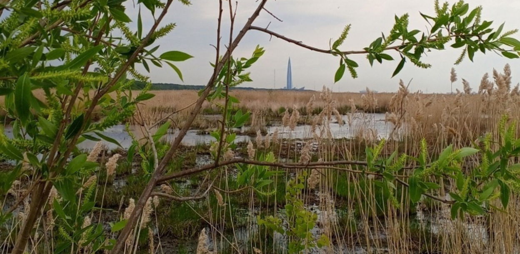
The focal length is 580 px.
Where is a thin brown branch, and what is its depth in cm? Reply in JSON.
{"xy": [330, 50], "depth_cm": 123.9}
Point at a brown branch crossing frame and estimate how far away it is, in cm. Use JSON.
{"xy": [288, 166], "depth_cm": 128.7}
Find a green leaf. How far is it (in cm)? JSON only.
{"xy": [23, 98], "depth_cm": 80.0}
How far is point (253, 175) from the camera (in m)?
1.486
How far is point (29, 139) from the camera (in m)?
1.071
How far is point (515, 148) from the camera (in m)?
1.252
